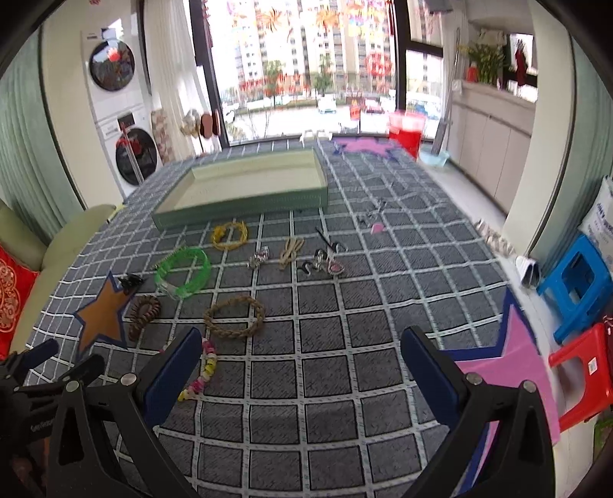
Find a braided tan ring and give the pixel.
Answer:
(233, 316)

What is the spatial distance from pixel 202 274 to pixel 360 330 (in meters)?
0.180

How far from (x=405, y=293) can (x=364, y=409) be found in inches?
4.74

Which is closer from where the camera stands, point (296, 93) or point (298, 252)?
point (298, 252)

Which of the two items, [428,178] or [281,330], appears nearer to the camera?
[281,330]

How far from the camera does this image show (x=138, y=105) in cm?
125.5

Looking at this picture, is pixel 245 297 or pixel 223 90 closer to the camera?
pixel 245 297

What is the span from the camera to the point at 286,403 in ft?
0.522

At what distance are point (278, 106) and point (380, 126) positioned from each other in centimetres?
98.4

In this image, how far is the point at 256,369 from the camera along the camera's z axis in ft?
0.592

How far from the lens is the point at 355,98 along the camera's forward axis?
5.712 ft

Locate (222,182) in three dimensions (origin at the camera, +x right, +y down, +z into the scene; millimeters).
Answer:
(-162, -166, 453)

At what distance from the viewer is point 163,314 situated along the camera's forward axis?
227 mm

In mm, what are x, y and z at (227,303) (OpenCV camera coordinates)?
(-74, 42, 230)

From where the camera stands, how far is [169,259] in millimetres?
281

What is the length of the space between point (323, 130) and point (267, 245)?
6.589 ft

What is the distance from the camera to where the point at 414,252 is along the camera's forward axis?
0.259 m

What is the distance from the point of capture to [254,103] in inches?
71.84
